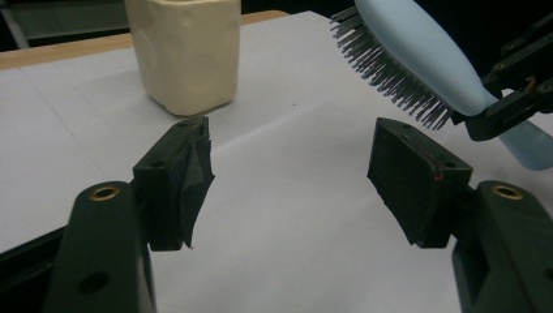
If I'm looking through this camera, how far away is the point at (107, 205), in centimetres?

6.8 centimetres

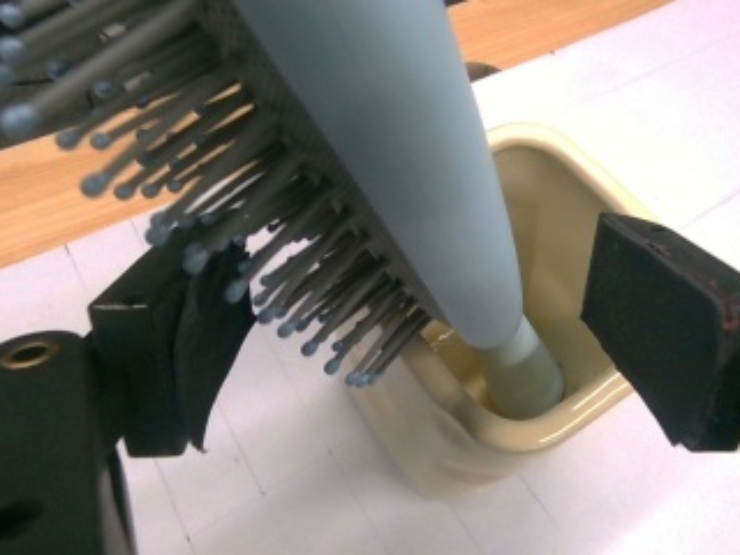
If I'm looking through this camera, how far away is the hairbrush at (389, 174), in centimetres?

6.9 centimetres

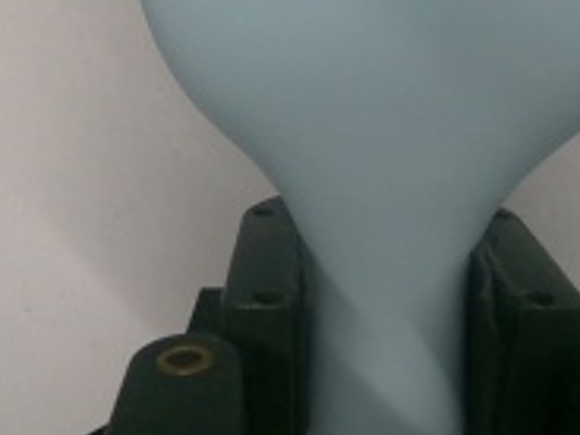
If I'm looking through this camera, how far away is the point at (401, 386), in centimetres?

8.5 centimetres

